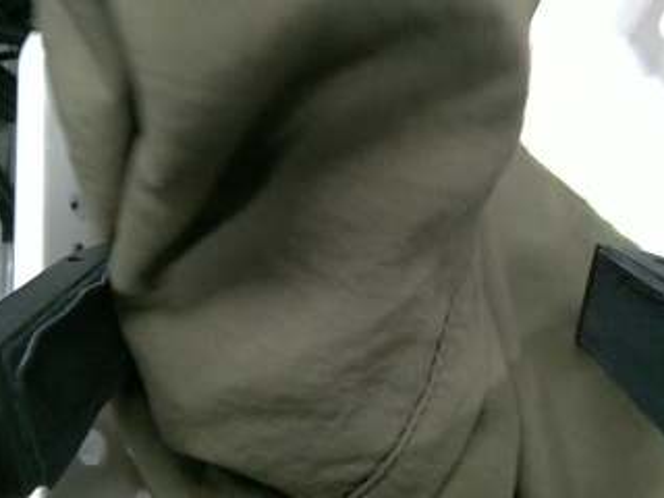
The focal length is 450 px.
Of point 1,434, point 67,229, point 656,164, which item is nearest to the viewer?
point 1,434

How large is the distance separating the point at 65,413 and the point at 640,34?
0.713 ft

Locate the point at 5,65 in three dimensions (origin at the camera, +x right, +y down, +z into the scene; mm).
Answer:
(-815, -459, 1094)

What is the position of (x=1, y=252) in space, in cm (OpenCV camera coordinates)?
(-75.6, 0.7, 100.3)

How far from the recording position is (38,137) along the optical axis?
12.0 centimetres

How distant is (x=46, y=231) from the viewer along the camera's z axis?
10.9 centimetres

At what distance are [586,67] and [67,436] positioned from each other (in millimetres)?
208

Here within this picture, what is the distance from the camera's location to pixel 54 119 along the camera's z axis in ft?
0.418

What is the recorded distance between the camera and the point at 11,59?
3.607 feet

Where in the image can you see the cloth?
(322, 237)

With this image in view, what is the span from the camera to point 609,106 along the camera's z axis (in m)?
0.175

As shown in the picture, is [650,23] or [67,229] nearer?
[67,229]

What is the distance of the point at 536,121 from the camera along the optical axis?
0.178 m

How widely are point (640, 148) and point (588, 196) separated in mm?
28

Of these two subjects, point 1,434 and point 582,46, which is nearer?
point 1,434

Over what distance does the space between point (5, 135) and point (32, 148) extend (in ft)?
4.117

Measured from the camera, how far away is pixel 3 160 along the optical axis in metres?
1.073

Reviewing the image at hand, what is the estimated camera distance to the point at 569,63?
182 mm
